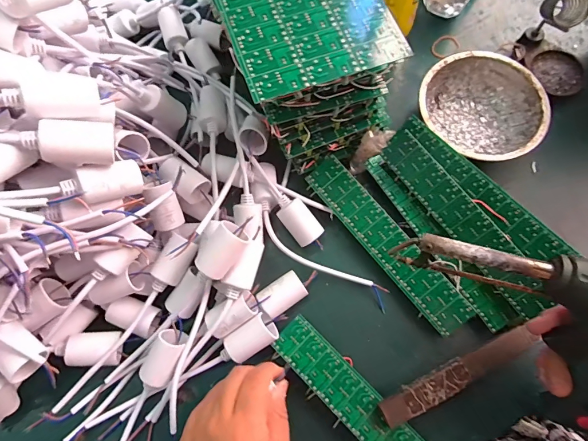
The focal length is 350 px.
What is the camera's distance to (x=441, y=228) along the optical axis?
0.344m

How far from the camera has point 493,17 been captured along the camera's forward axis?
433mm

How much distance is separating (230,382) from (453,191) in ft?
0.862

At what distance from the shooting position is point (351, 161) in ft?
1.262

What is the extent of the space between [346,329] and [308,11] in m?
0.274

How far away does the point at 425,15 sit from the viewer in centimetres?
44.9

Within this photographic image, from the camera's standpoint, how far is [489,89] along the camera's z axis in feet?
1.306

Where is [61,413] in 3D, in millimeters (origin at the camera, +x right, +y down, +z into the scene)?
(-205, 170, 314)

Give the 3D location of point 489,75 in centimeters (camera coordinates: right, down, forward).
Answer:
(21.8, -16.2, 39.1)

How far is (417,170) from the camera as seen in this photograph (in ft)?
1.137

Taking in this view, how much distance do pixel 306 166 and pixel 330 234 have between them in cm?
7.6

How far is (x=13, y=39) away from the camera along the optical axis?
23.7cm

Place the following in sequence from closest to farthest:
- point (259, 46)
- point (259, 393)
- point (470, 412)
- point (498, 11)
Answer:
point (259, 46), point (259, 393), point (470, 412), point (498, 11)

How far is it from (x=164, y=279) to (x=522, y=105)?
0.410 metres

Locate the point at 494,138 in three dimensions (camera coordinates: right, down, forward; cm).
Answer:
(22.2, -9.1, 38.8)

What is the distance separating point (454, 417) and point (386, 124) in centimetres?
28.6

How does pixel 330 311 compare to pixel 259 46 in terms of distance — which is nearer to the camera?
pixel 259 46

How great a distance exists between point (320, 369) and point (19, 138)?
289 millimetres

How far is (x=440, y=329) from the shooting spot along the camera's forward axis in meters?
0.328

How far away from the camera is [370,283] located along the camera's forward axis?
0.345m

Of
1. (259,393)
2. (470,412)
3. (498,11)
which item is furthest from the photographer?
(498,11)

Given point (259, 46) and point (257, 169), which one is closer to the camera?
point (259, 46)

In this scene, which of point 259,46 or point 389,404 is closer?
point 259,46
